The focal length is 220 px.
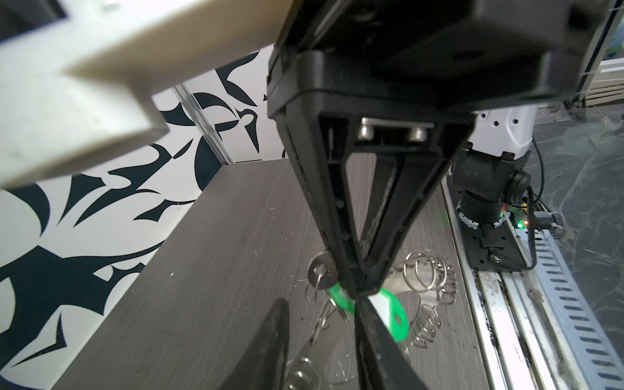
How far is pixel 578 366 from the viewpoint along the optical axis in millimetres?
244

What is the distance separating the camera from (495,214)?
355mm

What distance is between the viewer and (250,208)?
1.984 ft

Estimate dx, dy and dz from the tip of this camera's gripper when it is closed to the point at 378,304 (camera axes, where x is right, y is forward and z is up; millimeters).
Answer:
(29, 11, -3)

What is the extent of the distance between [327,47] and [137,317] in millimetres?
624

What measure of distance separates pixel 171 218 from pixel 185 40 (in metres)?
0.755

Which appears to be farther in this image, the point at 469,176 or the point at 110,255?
the point at 110,255

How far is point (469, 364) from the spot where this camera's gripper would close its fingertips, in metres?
0.303

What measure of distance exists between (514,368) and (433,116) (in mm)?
353

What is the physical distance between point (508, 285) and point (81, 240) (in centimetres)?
81.8

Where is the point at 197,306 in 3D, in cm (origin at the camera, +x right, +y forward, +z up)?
(-24.4, 43.3, -22.5)

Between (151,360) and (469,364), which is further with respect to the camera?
(151,360)

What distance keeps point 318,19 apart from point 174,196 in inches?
30.52

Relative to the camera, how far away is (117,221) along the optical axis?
0.542 meters

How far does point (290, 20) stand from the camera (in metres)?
0.069

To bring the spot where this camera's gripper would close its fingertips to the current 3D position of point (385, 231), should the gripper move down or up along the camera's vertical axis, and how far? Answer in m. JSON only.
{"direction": "up", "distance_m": 0.033}

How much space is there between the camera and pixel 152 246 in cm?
61.2

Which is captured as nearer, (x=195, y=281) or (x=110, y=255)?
(x=195, y=281)

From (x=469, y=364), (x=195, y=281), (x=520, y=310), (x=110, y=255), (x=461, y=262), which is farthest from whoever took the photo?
(x=110, y=255)

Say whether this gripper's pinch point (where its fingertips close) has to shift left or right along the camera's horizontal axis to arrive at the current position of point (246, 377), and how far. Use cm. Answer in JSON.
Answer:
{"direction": "left", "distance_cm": 1.7}

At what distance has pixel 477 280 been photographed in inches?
13.24

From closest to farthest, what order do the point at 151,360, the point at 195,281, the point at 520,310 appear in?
the point at 520,310, the point at 151,360, the point at 195,281

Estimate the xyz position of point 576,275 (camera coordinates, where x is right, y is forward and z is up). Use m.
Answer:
(0.353, 0.300, -0.117)

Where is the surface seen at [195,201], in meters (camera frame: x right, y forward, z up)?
(-0.409, 0.714, -0.047)

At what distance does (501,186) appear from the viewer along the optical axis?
0.297 meters

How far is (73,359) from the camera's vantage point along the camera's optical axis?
43.2cm

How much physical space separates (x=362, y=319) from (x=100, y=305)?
0.697 m
